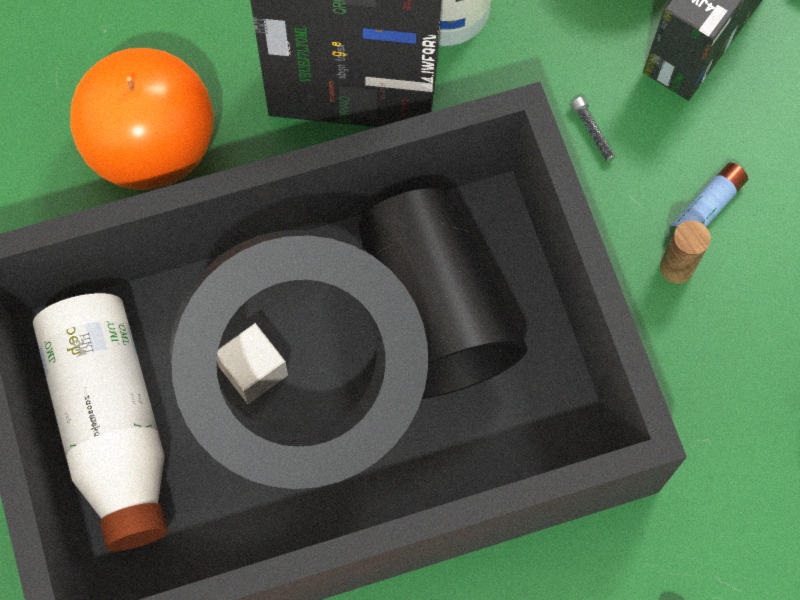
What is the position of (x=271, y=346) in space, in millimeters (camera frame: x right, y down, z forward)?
(-64, 23, 750)

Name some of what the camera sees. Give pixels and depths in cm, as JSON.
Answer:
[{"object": "battery", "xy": [713, 196], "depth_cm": 79.5}, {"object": "bolt", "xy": [592, 127], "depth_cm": 81.6}]

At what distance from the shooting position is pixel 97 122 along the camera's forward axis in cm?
75.4

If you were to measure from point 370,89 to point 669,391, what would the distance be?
8.61 inches

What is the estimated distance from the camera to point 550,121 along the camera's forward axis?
0.741 meters

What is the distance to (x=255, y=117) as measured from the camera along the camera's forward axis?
32.43 inches

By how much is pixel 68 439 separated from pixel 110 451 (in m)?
0.025

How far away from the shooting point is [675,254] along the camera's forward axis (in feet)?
2.506

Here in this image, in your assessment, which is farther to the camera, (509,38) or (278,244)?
(509,38)

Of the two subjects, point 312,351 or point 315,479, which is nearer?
point 315,479

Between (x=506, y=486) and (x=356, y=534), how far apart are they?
0.071m

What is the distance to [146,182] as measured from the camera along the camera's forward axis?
30.41 inches

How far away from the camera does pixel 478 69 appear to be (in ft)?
2.740

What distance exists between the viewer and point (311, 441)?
688 mm

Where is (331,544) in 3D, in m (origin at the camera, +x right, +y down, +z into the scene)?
(-0.030, 0.108, 0.670)

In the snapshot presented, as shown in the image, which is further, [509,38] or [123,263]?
[509,38]

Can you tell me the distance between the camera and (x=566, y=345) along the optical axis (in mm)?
778

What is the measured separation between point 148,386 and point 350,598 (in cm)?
14.9
